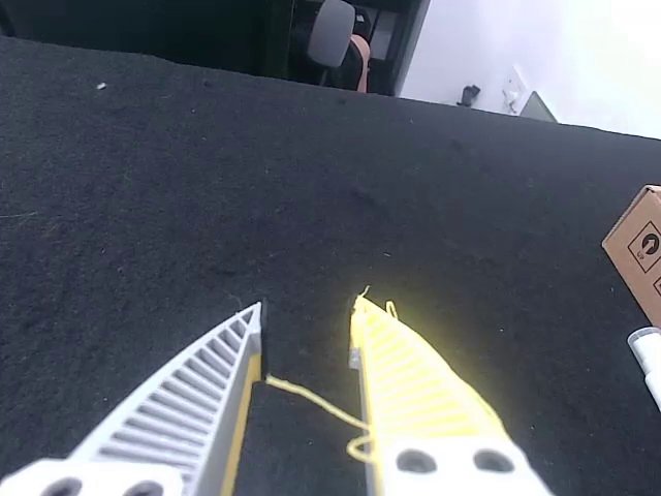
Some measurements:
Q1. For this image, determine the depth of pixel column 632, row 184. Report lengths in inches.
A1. 15.3 in.

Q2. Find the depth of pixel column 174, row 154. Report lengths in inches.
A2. 12.5 in.

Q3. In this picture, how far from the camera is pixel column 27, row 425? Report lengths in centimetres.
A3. 18.6 cm.

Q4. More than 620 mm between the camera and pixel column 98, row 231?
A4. No.

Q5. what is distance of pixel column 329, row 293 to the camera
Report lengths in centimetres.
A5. 25.6 cm.

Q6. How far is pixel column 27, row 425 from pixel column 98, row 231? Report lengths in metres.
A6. 0.109 m.

